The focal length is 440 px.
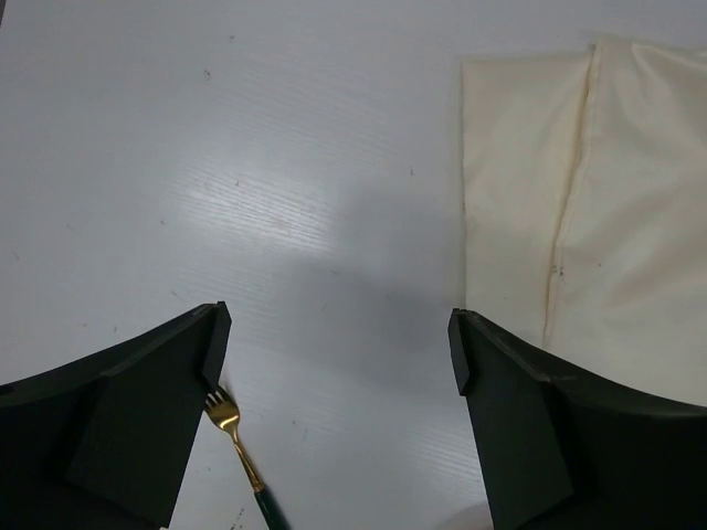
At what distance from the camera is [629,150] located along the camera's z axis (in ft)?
1.07

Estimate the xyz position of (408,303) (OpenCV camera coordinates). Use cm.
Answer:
(4.2, 2.6, 33.5)

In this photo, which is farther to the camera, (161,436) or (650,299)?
(650,299)

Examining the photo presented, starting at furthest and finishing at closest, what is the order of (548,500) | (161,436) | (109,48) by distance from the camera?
1. (109,48)
2. (161,436)
3. (548,500)

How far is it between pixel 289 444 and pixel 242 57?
299mm

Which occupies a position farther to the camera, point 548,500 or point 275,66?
point 275,66

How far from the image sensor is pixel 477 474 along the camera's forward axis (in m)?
0.35

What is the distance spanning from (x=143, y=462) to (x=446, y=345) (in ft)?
0.88

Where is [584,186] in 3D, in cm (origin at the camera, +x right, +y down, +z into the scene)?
(17.6, -6.3, 32.7)

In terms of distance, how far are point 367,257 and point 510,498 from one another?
243 mm

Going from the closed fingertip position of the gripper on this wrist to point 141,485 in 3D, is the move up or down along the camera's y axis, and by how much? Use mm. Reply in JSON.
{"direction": "down", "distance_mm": 33}

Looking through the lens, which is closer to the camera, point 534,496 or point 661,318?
point 534,496

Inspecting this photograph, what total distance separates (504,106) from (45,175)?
34.8 cm

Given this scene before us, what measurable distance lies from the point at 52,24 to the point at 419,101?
0.904 ft

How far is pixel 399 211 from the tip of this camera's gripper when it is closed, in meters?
0.20

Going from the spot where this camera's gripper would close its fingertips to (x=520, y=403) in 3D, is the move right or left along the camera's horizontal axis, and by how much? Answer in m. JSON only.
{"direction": "right", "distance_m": 0.042}

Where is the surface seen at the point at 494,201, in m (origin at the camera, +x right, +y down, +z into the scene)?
(0.107, -0.051, 0.328)

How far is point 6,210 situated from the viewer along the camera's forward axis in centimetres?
32.6

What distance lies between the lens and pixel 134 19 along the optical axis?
316mm

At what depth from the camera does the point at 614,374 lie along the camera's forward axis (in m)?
0.34

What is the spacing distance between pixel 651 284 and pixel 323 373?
265mm

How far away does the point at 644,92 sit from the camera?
0.32 m

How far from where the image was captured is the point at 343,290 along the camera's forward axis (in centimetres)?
33.5

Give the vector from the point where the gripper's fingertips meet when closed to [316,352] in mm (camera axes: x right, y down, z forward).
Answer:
(-23, 49, 190)

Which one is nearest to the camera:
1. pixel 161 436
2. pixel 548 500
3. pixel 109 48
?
pixel 548 500

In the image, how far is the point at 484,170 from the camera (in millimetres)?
326

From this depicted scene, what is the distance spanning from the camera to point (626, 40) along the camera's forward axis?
12.50 inches
